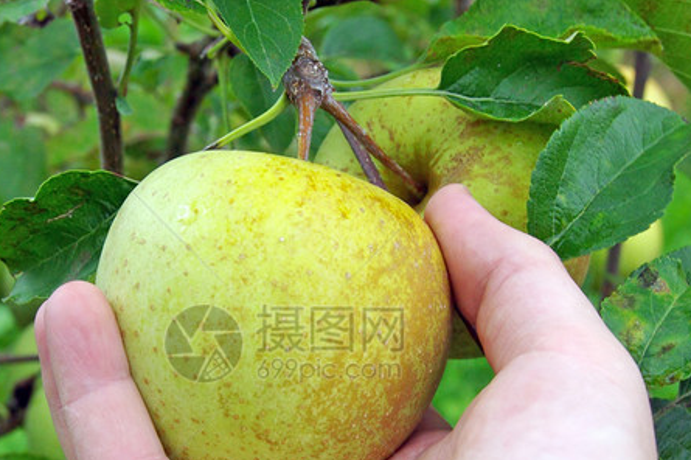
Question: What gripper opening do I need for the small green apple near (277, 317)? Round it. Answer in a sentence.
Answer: The span of the small green apple near (277, 317) from edge to edge is 7 centimetres.

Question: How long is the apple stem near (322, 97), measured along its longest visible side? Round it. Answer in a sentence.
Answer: Measured end to end, the apple stem near (322, 97) is approximately 4 centimetres.

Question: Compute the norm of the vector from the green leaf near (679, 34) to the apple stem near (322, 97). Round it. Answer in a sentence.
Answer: A straight line from the green leaf near (679, 34) to the apple stem near (322, 97) would be 8 centimetres long.

